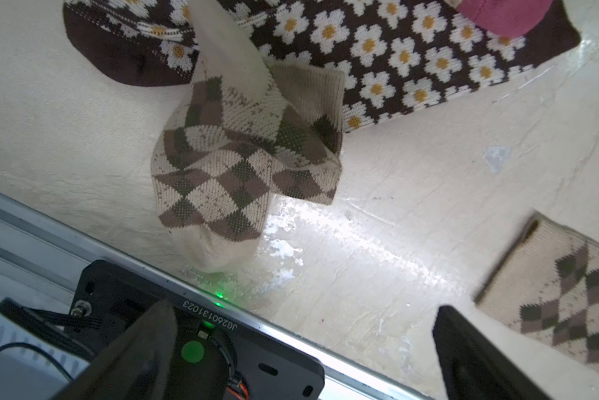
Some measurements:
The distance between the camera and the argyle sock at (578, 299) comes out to 20 cm.
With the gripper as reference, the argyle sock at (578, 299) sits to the right.
